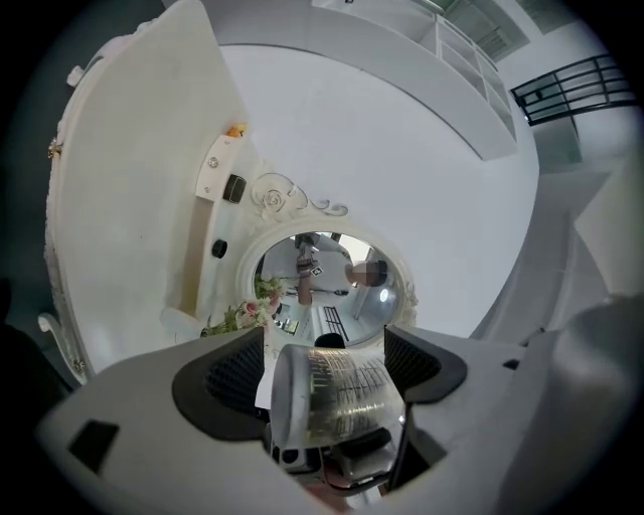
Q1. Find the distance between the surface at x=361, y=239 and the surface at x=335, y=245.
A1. 85mm

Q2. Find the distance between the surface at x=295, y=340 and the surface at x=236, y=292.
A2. 267mm

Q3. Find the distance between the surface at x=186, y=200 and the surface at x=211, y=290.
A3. 246mm

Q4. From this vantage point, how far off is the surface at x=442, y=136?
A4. 487mm

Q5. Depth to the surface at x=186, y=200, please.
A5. 270mm

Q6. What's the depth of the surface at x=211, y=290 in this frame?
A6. 367mm

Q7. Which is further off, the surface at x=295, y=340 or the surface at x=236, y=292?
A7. The surface at x=295, y=340

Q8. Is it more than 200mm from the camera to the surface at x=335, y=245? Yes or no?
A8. Yes

